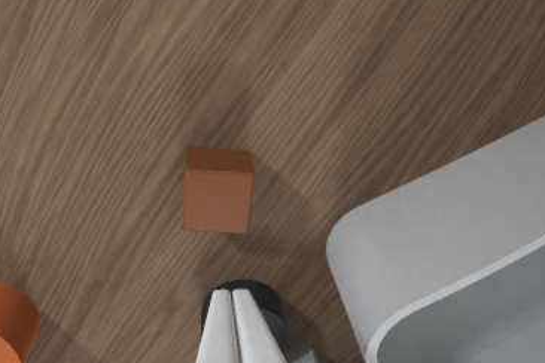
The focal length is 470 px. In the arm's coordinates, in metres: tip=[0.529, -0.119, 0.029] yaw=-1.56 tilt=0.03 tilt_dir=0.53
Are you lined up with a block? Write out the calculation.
Block: pixel (218, 191)
Where the gripper would land: (225, 214)
Gap right in the picture ≈ -0.003 m
Gap up in the picture ≈ 0.010 m
Picture right, in the arm's axes = (cos(yaw), sin(yaw)) = (cos(-1.56), sin(-1.56)) = (0.011, -1.000)
Picture up, in the arm's axes = (-sin(yaw), cos(yaw)) = (1.000, 0.011)
Move = gap right * picture right + gap up * picture up = -0.003 * (0.011, -1.000) + 0.010 * (1.000, 0.011) = (0.010, 0.003) m
Goal = tip + move = (0.529, -0.119) + (0.010, 0.003) = (0.539, -0.116) m
Length of the move = sqrt(0.010^2 + 0.003^2) = 0.010 m
Lined up (within 0.02 m)? 0.010 < 0.02, so yes
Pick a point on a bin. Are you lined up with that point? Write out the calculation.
Bin: pixel (535, 305)
Where the gripper would land: (225, 214)
Gap right in the picture ≈ 0.212 m
Gap up in the picture ≈ -0.087 m
Picture right, in the arm's axes = (cos(yaw), sin(yaw)) = (cos(-1.56), sin(-1.56)) = (0.011, -1.000)
Picture up, in the arm's axes = (-sin(yaw), cos(yaw)) = (1.000, 0.011)
Move = gap right * picture right + gap up * picture up = 0.212 * (0.011, -1.000) + (-0.087) * (1.000, 0.011) = (-0.085, -0.213) m
Goal = tip + move = (0.529, -0.119) + (-0.085, -0.213) = (0.444, -0.332) m
Length of the move = sqrt((-0.085)^2 + (-0.213)^2) = 0.229 m
Lined up (within 0.02 m)? 0.229 >= 0.02, so no
